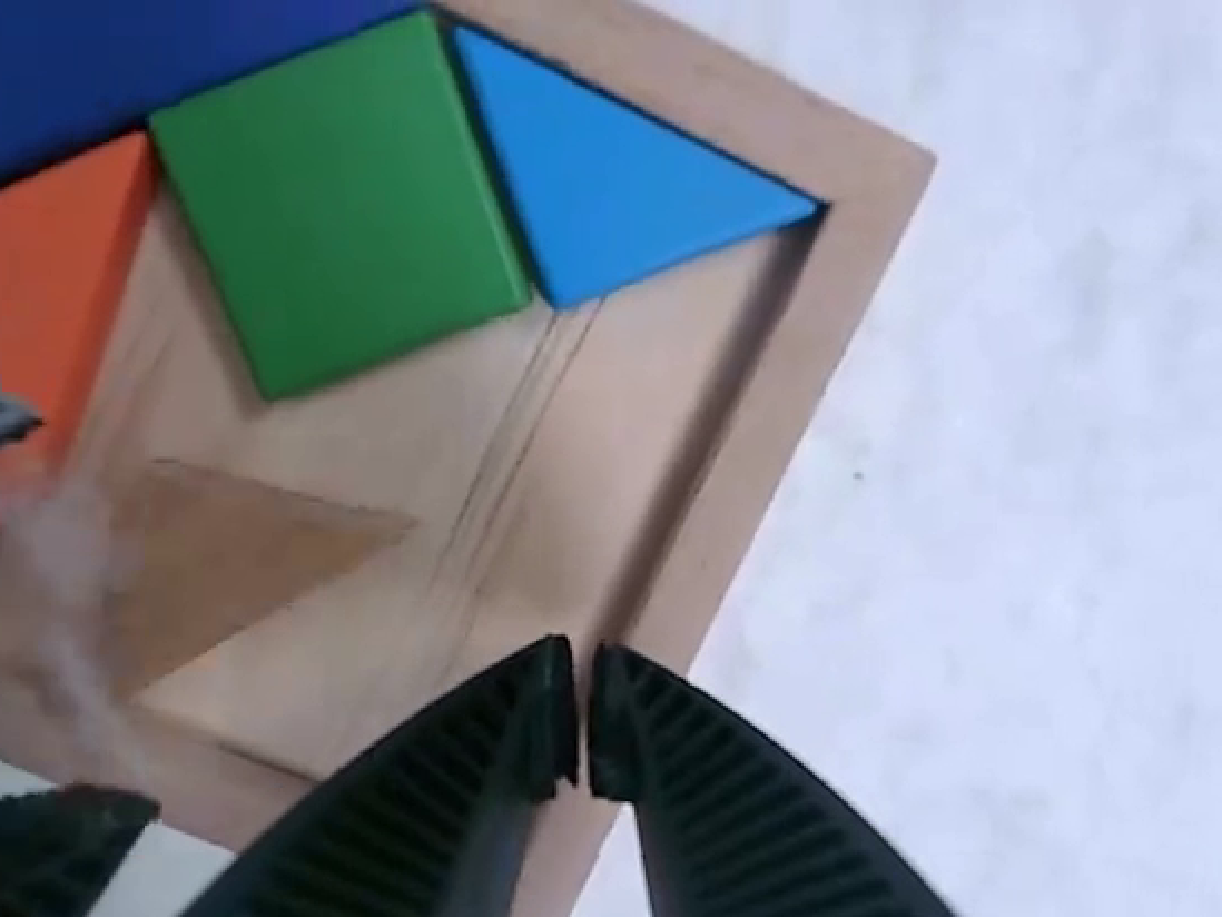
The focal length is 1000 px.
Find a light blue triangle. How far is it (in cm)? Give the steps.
Pixel: (619, 179)
Opposite edges: (547, 294), (640, 109)
Apparent size = sqrt((640 - 547)**2 + (294 - 109)**2) = 207 px
Real size ~ 2.4 cm
Depth = focal length * real size / apparent size = 1000 * 2.4 / 207 = 11.6 cm
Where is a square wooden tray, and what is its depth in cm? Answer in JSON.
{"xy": [775, 446], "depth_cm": 13.3}
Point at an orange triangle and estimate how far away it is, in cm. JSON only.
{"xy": [7, 290], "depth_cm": 12.0}
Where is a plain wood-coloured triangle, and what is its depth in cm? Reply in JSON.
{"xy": [208, 557], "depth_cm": 13.5}
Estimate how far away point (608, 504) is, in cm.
13.5
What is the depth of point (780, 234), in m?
0.126
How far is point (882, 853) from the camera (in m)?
0.094
